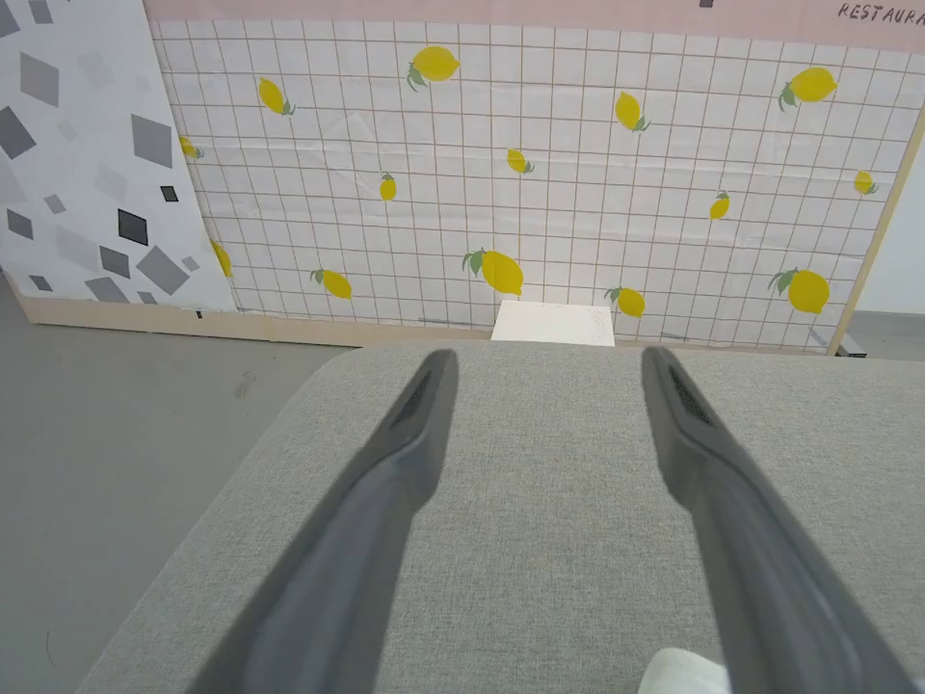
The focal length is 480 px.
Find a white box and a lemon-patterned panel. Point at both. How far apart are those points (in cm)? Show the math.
White box: pixel (552, 323), depth: about 85.4 cm
Lemon-patterned panel: pixel (542, 173), depth: about 79.0 cm
Offset in the image plane: about 25.0 cm
Depth offset = 85.4 - 79.0 = 6.4 cm
Distance = sqrt(offset in the image plane^2 + depth offset^2) = sqrt(25.0^2 + 6.4^2) = 25.8 cm
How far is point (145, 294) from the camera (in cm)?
96.5
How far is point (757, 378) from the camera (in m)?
0.37
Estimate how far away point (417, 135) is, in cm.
77.1
